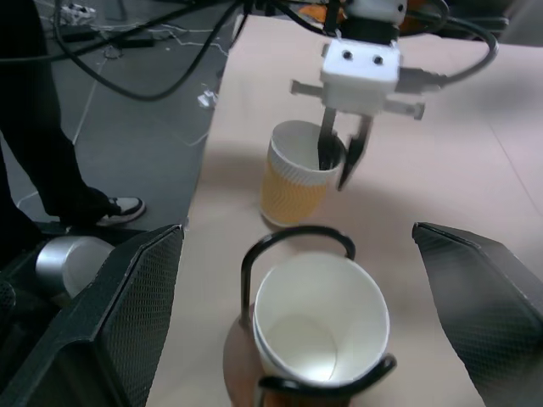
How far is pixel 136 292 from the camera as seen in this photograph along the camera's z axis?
6.8cm

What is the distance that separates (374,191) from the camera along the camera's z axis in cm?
36.8

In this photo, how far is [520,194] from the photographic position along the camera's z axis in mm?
381

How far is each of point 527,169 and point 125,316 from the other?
1.614 ft

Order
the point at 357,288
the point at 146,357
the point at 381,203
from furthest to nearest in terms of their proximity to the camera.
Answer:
the point at 381,203
the point at 357,288
the point at 146,357

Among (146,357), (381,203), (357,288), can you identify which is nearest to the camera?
(146,357)

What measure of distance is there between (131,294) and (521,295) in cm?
7.4

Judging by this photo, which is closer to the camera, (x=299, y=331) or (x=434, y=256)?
(x=434, y=256)

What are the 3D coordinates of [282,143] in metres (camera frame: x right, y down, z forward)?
(0.012, -0.054, 0.299)

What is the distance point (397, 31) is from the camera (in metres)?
0.238

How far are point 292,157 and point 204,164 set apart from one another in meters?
0.120

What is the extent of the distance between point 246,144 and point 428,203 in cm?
21.8

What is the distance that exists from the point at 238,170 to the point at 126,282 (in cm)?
31.8

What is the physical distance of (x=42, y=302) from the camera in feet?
1.157

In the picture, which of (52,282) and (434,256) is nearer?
(434,256)

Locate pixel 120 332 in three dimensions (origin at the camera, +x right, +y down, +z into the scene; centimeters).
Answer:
(-2.7, 2.4, 6.2)

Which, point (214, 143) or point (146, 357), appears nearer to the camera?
point (146, 357)

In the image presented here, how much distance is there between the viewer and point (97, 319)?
0.059 metres

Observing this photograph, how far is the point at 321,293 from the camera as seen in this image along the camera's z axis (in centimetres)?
22.2

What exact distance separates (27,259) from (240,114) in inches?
12.22

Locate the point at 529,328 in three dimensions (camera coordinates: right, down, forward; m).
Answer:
(0.047, 0.022, 0.060)

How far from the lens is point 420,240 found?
0.324 feet

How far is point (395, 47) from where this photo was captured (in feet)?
0.747
